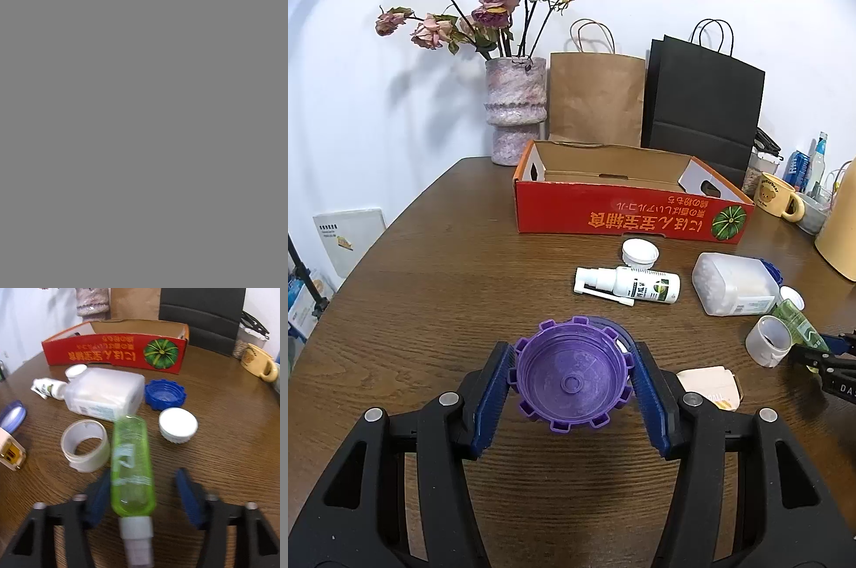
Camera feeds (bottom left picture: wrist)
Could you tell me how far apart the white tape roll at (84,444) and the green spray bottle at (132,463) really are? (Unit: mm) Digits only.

71

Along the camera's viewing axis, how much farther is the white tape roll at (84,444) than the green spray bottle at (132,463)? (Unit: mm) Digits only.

45

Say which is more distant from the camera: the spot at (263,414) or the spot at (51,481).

spot at (263,414)

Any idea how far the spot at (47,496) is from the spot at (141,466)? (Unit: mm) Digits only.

101

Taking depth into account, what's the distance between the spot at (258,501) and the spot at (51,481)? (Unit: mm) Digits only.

220

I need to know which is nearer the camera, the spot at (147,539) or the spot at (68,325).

spot at (147,539)

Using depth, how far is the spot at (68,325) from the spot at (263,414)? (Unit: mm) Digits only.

868

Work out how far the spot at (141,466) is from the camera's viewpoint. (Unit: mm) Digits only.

103

